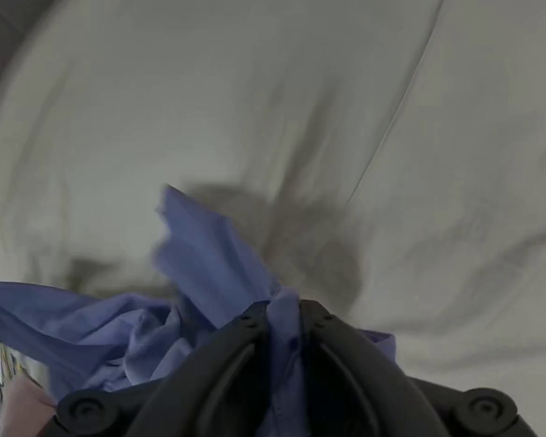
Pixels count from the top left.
The front-to-back separation from the point at x=336, y=337 back to the point at x=353, y=219 is 12.5 cm.
From where the picture was taken, the point at x=221, y=209 is about 22.6 cm away.
Of the point at x=363, y=153 and the point at x=204, y=89, the more remote from the camera is the point at x=204, y=89.
From the viewpoint of this photo, the point at x=154, y=222 is 23.6 cm away.
The distance from the camera to the point at x=398, y=37 comes out to 22.0 cm.
distance from the point at x=398, y=37 to the point at x=353, y=219 is roughly 20.9 cm
